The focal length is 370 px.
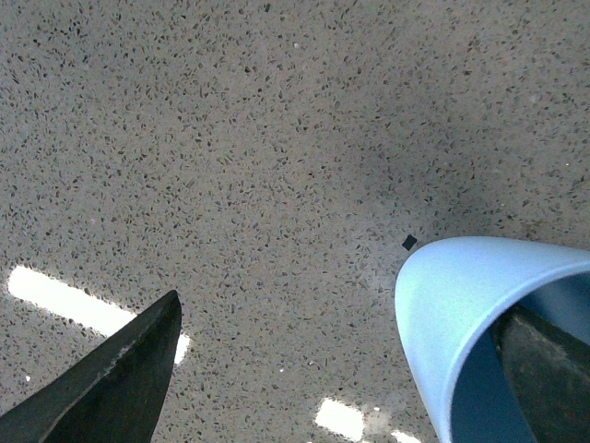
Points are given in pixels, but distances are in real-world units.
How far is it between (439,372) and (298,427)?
0.135 m

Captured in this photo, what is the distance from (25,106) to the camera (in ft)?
0.622

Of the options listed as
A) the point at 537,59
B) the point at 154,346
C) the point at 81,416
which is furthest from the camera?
the point at 537,59

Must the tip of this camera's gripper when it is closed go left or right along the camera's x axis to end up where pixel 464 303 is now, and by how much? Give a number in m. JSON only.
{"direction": "right", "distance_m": 0.037}

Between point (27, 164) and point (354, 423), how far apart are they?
22.4cm

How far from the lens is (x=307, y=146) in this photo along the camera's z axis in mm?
187

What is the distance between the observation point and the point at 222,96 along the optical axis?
0.186 m

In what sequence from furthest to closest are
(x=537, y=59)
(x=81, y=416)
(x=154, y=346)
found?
(x=537, y=59)
(x=154, y=346)
(x=81, y=416)

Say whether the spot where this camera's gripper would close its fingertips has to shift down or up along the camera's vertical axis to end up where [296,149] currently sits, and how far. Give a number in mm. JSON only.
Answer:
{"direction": "up", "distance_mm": 61}

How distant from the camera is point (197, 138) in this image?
0.618 ft

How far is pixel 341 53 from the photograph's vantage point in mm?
182

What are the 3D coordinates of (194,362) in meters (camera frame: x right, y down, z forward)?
(-0.054, 0.074, 0.200)

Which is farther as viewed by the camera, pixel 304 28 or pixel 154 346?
pixel 304 28

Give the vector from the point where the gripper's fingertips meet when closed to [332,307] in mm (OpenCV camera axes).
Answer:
(11, 21, 93)

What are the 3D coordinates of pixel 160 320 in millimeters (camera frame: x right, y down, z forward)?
(-31, 22, 86)

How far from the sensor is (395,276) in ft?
0.632

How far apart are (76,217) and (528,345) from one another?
0.673 ft

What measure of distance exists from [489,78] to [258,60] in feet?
0.380

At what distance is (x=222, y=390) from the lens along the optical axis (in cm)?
20.2

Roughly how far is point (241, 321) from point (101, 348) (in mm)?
125

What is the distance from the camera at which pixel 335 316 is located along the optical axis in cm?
19.5

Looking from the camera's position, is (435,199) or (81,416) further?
(435,199)

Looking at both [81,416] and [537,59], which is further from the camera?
[537,59]

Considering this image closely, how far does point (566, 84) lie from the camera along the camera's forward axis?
0.593 ft

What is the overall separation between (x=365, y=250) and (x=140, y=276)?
120 millimetres

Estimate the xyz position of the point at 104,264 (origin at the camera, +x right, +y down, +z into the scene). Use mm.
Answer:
(-102, 20, 197)

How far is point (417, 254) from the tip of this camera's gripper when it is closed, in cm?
9.0
